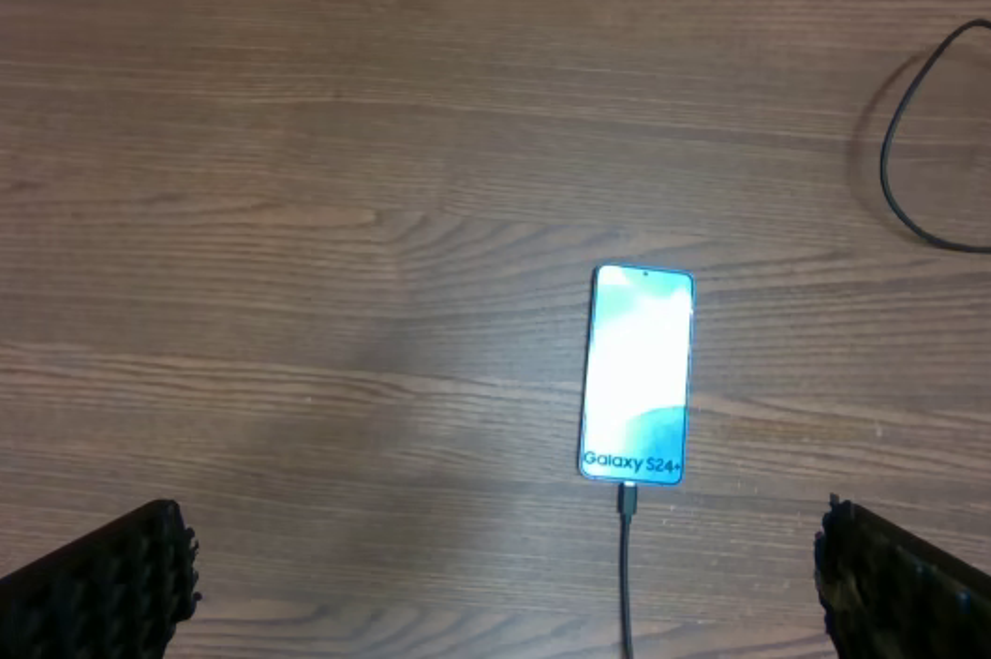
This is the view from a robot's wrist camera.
Operator: How far the fingers are from the phone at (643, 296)? Answer in centimetres.
Robot: 38 cm
